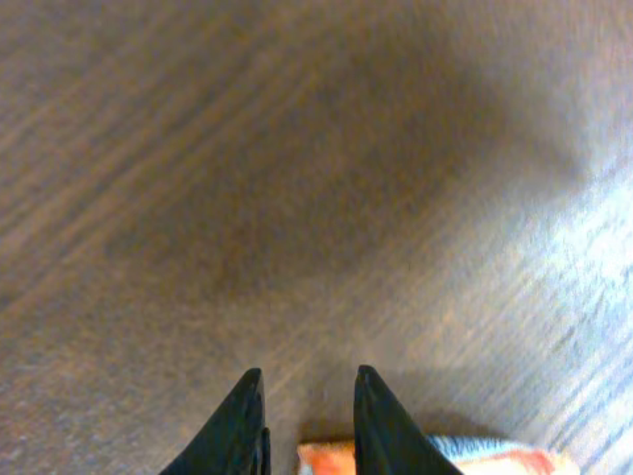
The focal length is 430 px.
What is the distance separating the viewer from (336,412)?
0.415ft

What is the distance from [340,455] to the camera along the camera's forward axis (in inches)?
4.86

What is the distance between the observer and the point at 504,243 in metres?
0.14

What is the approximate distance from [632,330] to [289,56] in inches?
5.72

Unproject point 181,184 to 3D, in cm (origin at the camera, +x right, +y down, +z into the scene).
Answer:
(-3.9, -1.5, 12.4)

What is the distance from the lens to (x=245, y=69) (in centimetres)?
12.9

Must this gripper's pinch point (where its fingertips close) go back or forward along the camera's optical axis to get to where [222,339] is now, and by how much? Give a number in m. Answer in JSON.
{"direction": "forward", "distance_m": 0.027}

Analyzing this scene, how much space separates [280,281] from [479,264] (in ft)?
0.21

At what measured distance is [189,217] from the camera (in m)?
0.12

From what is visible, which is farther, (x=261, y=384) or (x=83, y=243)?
(x=83, y=243)

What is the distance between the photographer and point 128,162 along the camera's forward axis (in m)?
0.12

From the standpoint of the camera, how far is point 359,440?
90 mm

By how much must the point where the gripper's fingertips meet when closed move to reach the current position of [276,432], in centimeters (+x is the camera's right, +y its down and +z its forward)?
(-1.0, 2.2, 2.8)

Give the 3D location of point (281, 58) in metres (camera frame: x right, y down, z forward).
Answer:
(-0.011, -0.055, 0.131)

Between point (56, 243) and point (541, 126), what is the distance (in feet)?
0.51

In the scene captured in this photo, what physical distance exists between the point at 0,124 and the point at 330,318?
0.354 feet

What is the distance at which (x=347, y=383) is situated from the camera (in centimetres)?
12.7

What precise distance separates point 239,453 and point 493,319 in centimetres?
9.9

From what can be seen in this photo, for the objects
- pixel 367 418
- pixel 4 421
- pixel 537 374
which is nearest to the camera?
pixel 367 418

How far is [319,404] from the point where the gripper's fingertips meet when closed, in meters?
0.03

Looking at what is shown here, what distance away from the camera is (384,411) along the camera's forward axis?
71mm

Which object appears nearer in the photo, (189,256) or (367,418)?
(367,418)

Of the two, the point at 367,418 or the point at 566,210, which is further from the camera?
the point at 566,210

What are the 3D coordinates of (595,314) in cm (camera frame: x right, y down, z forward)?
(9.3, 2.6, 14.2)

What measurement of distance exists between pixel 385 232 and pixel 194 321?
0.205 ft

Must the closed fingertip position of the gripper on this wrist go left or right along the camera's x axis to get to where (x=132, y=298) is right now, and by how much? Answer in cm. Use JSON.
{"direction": "left", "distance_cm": 5.0}

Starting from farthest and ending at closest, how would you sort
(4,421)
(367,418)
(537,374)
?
(537,374) → (4,421) → (367,418)
